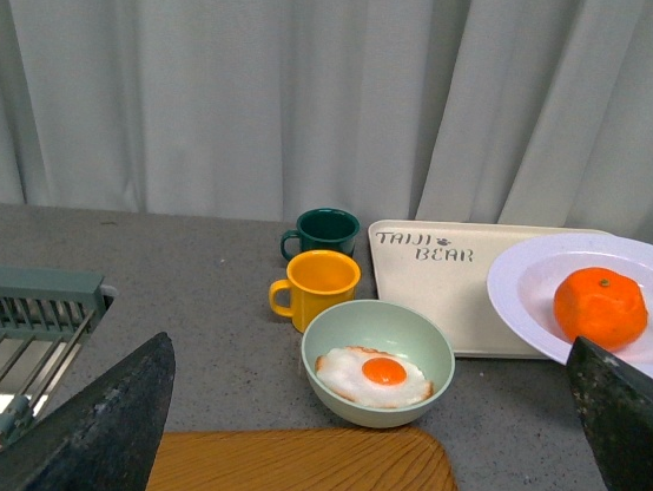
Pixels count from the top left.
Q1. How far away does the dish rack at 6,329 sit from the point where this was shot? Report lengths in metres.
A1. roughly 0.581m

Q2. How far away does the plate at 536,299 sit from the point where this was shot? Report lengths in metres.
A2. roughly 0.487m

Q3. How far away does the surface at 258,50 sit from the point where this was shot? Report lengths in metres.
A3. roughly 0.590m

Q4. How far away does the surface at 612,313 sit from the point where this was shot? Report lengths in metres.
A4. roughly 0.429m

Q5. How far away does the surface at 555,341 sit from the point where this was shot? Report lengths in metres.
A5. roughly 0.399m

